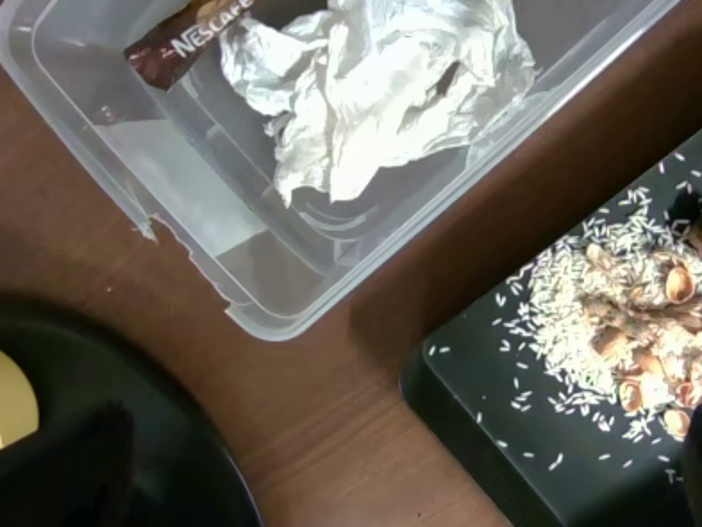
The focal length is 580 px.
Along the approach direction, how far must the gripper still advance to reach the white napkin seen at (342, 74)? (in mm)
Around 221 millimeters forward.
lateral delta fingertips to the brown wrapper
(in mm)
127 millimeters left, roughly.
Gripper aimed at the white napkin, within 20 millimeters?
no
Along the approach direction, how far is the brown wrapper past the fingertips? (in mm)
It's 234 millimeters.
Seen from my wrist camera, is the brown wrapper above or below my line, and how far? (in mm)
That's 23 millimeters up, gripper frame.
